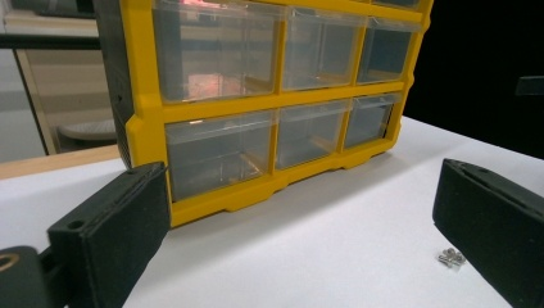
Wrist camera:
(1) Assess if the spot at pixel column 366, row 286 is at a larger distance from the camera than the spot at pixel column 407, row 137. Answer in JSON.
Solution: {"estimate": false}
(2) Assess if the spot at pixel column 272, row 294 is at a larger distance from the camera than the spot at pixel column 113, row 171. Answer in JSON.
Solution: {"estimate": false}
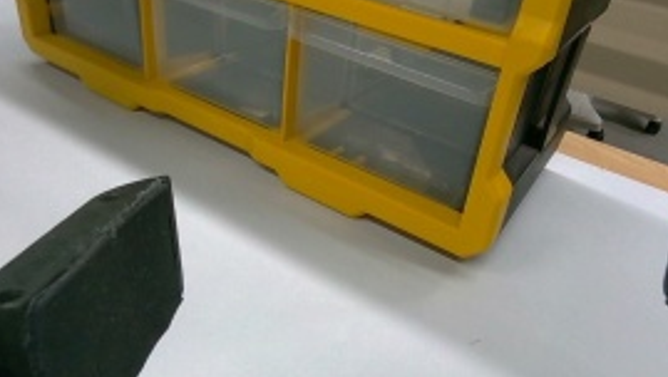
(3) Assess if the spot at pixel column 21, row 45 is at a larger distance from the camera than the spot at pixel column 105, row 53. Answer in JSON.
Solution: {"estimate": true}
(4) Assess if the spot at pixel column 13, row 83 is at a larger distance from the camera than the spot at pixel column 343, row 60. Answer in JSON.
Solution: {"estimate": true}
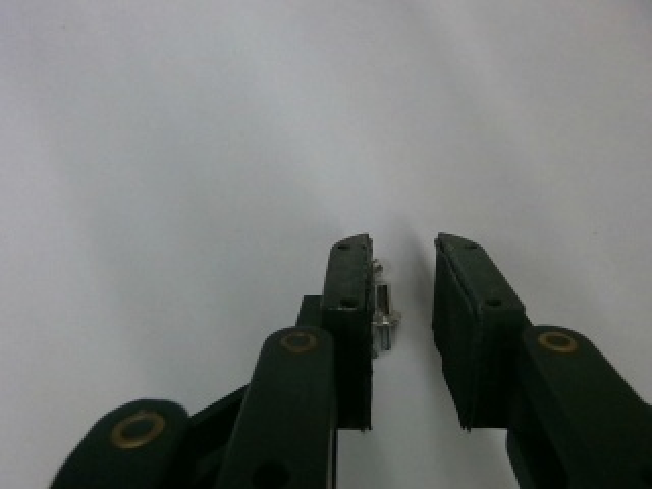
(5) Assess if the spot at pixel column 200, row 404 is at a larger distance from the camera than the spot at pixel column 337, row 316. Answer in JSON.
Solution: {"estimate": true}
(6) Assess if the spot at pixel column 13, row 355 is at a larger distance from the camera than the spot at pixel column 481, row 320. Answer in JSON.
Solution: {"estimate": true}
